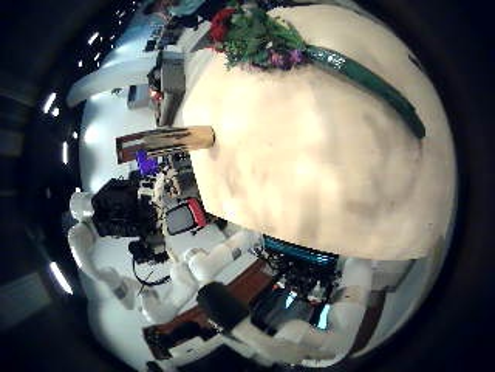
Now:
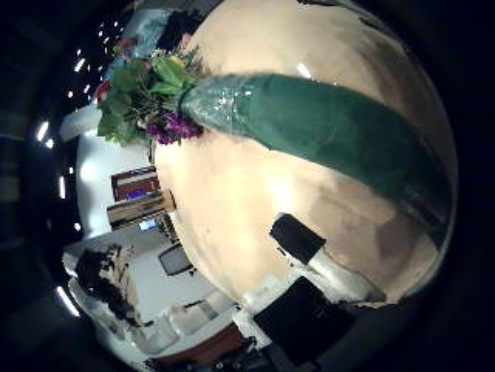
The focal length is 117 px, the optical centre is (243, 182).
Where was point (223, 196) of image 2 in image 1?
[302, 106]
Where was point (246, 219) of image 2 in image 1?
[321, 119]
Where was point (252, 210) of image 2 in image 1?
[327, 111]
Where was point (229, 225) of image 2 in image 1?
[302, 128]
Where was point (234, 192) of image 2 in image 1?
[313, 103]
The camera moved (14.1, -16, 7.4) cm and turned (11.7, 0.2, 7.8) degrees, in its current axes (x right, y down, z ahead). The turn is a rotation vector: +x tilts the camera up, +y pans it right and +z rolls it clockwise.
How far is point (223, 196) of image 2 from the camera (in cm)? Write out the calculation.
Same point in image 1: (302, 106)
Lens distortion: too large to triangulate
Estimated depth ~ 17.5 cm
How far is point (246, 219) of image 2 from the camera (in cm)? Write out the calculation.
Same point in image 1: (321, 119)
Lens distortion: too large to triangulate
Estimated depth ~ 15.0 cm
